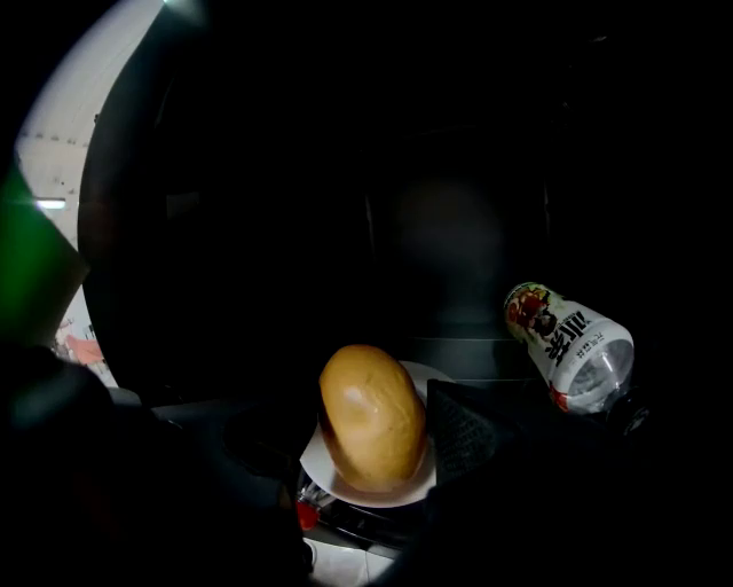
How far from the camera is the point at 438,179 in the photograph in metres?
0.218

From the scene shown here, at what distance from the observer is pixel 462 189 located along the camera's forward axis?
0.210 m

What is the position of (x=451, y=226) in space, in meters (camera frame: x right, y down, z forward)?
(0.119, -0.100, 0.231)

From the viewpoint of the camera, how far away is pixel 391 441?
0.068 meters

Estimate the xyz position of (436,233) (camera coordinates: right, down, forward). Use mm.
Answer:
(100, -92, 242)

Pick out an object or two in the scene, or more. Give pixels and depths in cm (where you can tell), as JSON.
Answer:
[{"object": "white plate", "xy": [326, 470]}, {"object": "golden bread roll", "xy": [370, 416], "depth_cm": 7.3}, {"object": "printed label", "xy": [567, 343]}]

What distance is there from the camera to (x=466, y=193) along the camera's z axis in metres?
0.209

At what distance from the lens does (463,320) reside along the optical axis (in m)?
0.264

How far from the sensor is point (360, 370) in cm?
8.1

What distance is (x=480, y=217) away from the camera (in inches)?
8.34

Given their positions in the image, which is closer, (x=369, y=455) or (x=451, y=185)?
(x=369, y=455)

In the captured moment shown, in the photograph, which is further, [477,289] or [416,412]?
[477,289]

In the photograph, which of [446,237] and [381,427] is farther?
[446,237]

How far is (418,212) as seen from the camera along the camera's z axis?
0.244 m

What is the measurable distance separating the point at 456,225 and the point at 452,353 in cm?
20.3

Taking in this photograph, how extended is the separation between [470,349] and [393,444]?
0.797 ft

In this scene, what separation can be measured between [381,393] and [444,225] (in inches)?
9.49

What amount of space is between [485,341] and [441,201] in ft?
0.742
